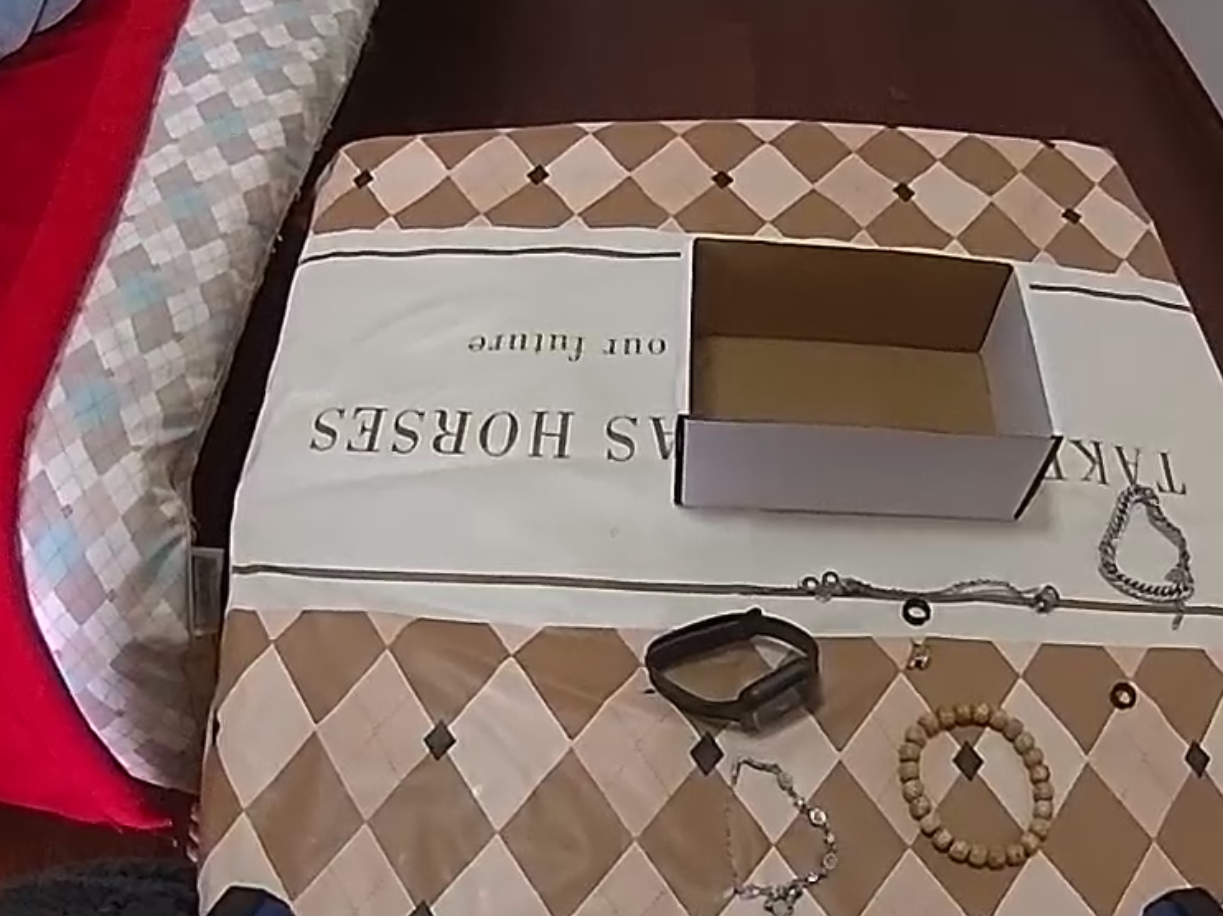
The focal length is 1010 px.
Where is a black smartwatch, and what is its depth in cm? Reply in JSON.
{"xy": [782, 689], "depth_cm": 43.1}
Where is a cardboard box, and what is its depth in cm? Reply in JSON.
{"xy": [846, 376], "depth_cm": 54.4}
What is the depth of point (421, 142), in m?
0.628
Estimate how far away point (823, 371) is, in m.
0.545
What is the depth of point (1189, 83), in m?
1.391
